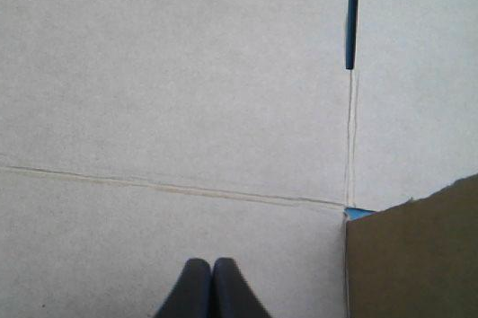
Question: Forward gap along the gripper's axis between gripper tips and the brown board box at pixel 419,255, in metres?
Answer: 0.021 metres

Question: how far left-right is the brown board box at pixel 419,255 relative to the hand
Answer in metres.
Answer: right 0.067 metres

